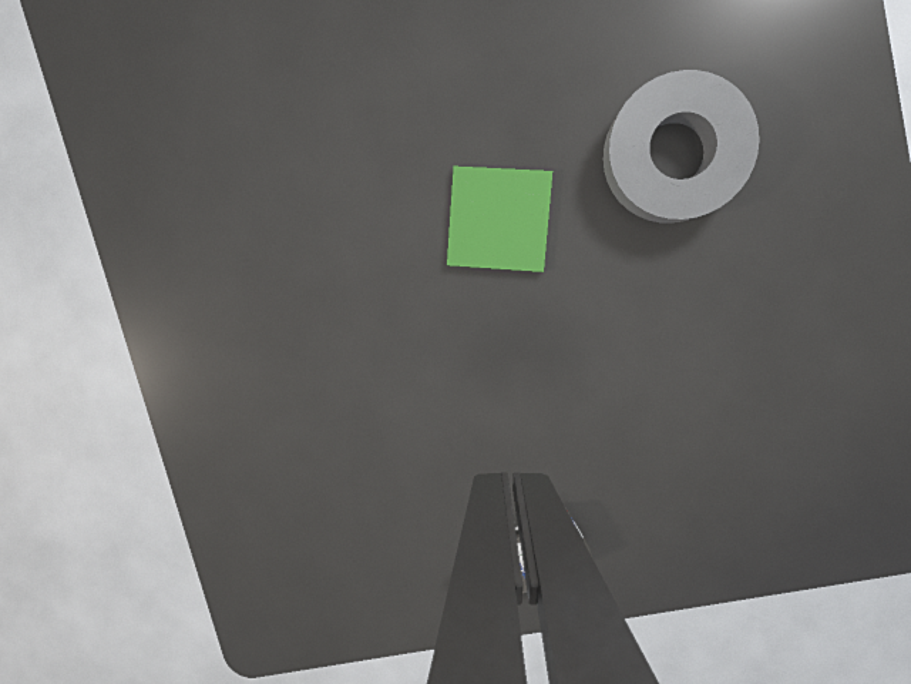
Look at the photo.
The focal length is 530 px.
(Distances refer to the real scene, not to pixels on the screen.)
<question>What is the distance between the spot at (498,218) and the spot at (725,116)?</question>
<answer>roughly 12 centimetres</answer>
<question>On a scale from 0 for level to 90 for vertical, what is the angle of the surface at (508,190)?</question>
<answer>roughly 0°</answer>
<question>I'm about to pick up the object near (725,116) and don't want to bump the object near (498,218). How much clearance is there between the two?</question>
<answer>roughly 3 centimetres</answer>
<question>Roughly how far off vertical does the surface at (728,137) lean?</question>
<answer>roughly 90°</answer>
